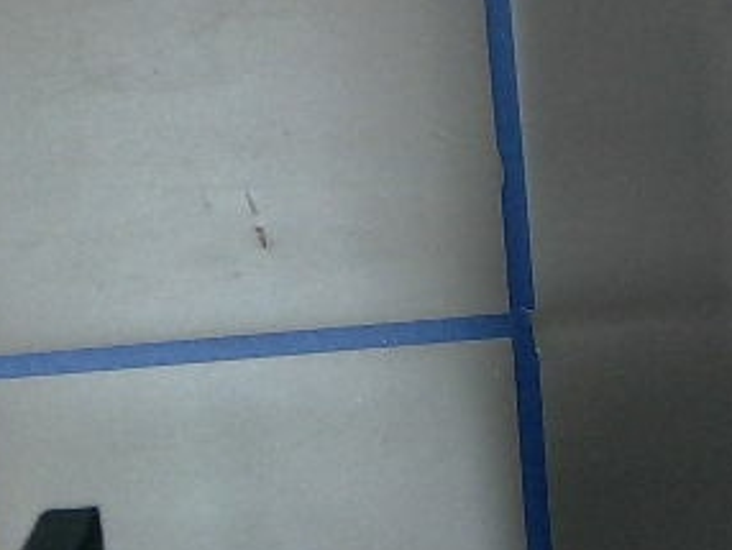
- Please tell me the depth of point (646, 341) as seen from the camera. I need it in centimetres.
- Around 47.9 centimetres.
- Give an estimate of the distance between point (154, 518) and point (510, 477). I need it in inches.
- I get 5.9 inches.
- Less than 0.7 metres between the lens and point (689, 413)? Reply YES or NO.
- YES.
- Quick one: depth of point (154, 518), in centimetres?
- 50.8 centimetres.
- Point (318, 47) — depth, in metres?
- Close to 0.459 metres.
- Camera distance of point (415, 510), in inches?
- Approximately 19.7 inches.
